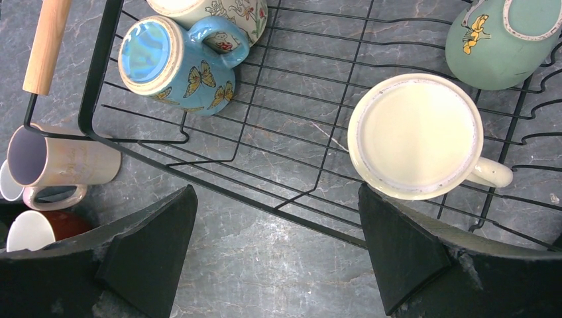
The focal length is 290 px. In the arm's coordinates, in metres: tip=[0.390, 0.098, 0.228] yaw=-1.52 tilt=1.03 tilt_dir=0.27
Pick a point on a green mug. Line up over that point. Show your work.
Green mug: pixel (502, 36)
Spot straight below the gripper: (338, 190)
Gap right in the image ≈ 0.148 m
Gap up in the image ≈ 0.124 m
Image right, in the arm's axes = (cos(yaw), sin(yaw)) = (cos(-1.52), sin(-1.52)) = (0.051, -0.999)
Image up, in the arm's axes = (-sin(yaw), cos(yaw)) = (0.999, 0.051)
Move = gap right · image right + gap up · image up = 0.148 · (0.051, -0.999) + 0.124 · (0.999, 0.051) = (0.131, -0.142) m
New position = tip + move = (0.390, 0.098) + (0.131, -0.142) = (0.521, -0.044) m
Distance to move = √(0.131² + (-0.142)²) = 0.193 m
Already lined up (within 0.02 m)? 0.193 ≥ 0.02, so no
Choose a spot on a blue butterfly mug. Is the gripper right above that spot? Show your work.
Blue butterfly mug: pixel (174, 71)
Spot straight below the gripper: (338, 190)
Gap right in the image ≈ -0.136 m
Gap up in the image ≈ 0.117 m
Image right, in the arm's axes = (cos(yaw), sin(yaw)) = (cos(-1.52), sin(-1.52)) = (0.051, -0.999)
Image up, in the arm's axes = (-sin(yaw), cos(yaw)) = (0.999, 0.051)
Move = gap right · image right + gap up · image up = -0.136 · (0.051, -0.999) + 0.117 · (0.999, 0.051) = (0.110, 0.142) m
New position = tip + move = (0.390, 0.098) + (0.110, 0.142) = (0.500, 0.240) m
Distance to move = √(0.110² + 0.142²) = 0.180 m
Lined up (within 0.02 m)? 0.180 ≥ 0.02, so no
